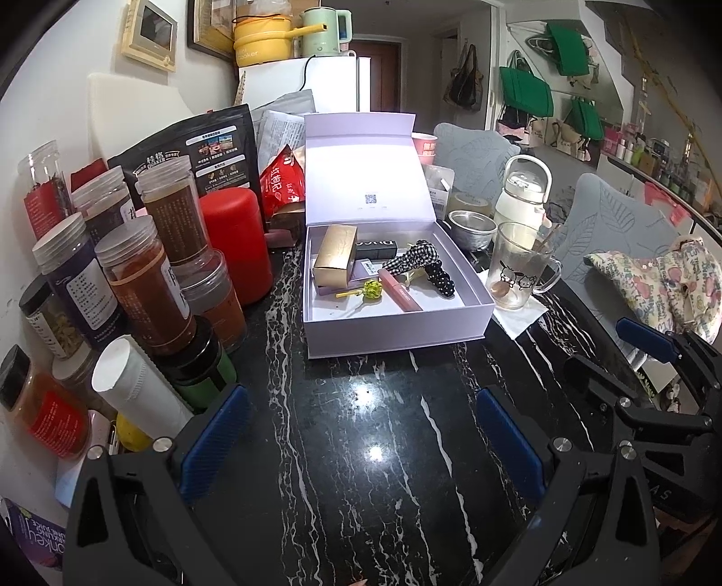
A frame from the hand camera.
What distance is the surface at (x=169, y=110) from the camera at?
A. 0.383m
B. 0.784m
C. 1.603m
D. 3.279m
A
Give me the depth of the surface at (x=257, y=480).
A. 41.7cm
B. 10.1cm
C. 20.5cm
C
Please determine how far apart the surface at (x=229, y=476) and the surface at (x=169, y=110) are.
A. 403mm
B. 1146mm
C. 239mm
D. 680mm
D
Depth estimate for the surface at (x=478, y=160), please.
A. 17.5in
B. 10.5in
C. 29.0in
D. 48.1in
C
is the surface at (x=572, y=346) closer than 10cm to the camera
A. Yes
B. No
B
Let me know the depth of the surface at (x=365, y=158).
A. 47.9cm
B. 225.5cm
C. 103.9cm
A
